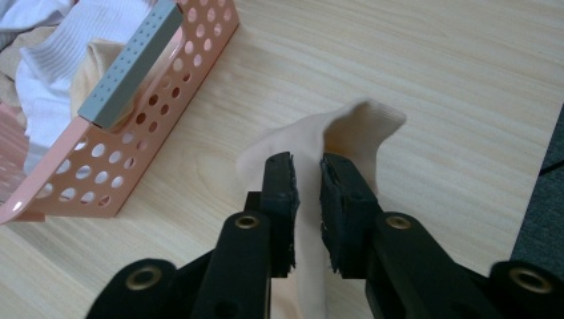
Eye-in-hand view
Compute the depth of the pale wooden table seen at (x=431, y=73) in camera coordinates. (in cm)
Around 21.2 cm.

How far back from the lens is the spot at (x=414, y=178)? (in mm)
It's about 193 mm away.

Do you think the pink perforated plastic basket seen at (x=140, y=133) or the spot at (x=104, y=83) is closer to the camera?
Should be the spot at (x=104, y=83).

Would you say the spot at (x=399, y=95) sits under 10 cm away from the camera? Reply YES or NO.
NO

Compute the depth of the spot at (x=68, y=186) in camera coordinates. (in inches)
Estimated at 6.3 in.

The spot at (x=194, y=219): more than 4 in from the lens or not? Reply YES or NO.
YES

